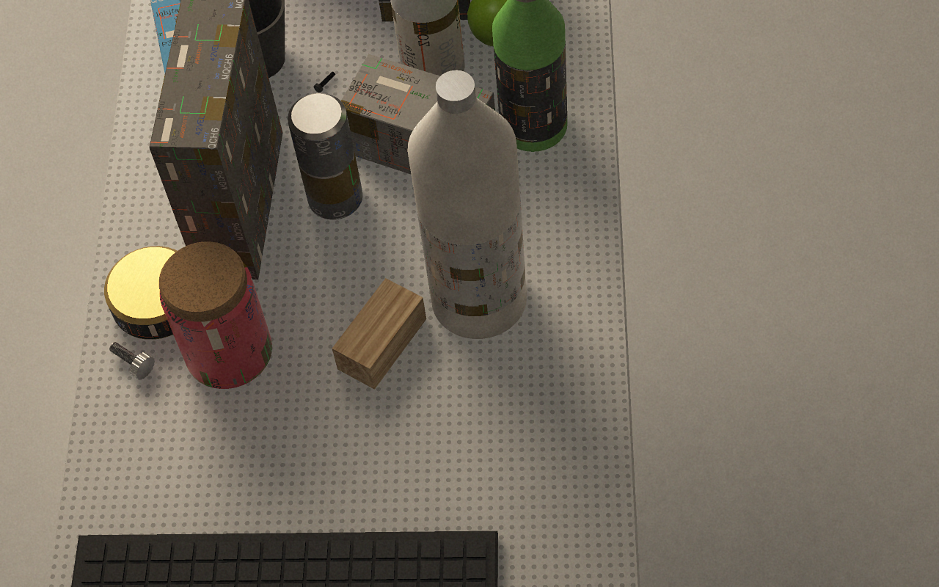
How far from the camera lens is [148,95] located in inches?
68.32

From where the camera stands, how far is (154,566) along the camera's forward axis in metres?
1.446

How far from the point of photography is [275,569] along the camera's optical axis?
1.437m

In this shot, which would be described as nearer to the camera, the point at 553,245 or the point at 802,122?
the point at 553,245

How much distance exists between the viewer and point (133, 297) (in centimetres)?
156.7

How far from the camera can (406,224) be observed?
5.355 feet

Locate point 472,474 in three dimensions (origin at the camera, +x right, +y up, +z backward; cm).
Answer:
(0.2, -15.6, -149.1)

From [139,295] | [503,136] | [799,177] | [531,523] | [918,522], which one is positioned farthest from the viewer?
[799,177]

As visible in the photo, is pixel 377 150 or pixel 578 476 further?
pixel 377 150

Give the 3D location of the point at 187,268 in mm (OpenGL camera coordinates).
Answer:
(-240, 22, -1464)

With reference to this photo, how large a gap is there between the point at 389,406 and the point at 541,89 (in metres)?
0.324

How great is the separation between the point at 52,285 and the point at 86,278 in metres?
0.051

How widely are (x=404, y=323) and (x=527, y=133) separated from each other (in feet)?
0.784

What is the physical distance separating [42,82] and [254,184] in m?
1.264

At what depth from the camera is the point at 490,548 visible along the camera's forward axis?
4.719 feet

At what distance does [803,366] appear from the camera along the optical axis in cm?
237.5

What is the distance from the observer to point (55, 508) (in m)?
2.334
